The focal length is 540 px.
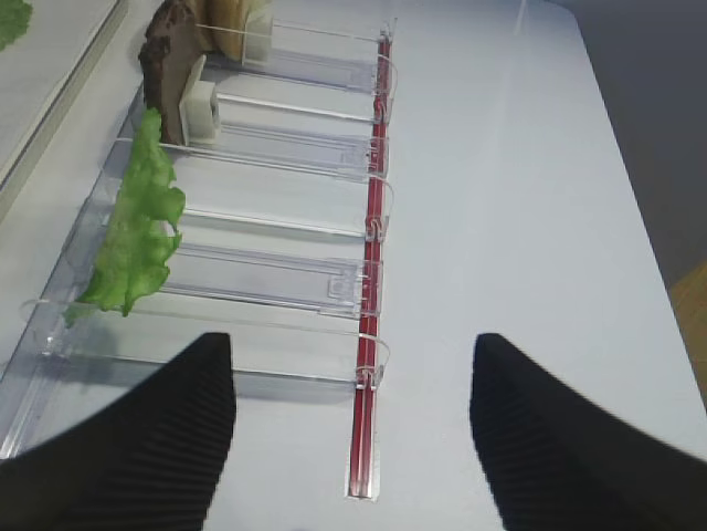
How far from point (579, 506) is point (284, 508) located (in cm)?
21.9

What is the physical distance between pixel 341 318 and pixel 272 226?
0.08 m

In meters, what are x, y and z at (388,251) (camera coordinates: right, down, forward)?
(0.021, 0.002, 0.357)

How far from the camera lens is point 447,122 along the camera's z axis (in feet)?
1.46

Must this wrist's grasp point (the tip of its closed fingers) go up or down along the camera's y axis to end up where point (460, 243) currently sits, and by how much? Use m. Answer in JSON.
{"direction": "up", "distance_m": 0.028}

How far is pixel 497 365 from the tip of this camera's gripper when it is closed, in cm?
3.4

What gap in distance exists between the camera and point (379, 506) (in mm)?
264

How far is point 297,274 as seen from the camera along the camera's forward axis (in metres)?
0.34

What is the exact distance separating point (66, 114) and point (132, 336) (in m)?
0.19

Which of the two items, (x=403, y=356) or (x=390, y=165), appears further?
(x=390, y=165)

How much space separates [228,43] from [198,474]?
37.7 cm

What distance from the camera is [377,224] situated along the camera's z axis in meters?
0.37

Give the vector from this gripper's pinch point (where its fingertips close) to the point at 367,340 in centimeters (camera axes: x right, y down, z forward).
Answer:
(0.7, 2.8, 19.4)

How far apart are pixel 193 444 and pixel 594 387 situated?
284 mm

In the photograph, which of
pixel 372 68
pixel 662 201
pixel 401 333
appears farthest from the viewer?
pixel 662 201

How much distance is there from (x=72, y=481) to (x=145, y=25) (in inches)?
19.02

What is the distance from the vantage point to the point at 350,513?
26.0 cm

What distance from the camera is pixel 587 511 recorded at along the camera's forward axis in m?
0.07

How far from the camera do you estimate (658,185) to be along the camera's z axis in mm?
659

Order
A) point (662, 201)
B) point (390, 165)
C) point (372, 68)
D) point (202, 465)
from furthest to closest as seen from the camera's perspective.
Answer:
point (662, 201) > point (372, 68) > point (390, 165) > point (202, 465)

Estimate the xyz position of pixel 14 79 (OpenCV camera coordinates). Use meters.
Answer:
(-0.253, -0.126, 0.403)

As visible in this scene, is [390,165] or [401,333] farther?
[390,165]

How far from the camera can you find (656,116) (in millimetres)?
611

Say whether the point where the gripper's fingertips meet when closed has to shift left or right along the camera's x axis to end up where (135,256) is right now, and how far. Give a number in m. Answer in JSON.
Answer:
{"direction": "left", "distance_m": 0.102}

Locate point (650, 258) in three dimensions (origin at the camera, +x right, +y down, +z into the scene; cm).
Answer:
(20.8, 0.7, 38.6)

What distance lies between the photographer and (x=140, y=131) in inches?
10.02
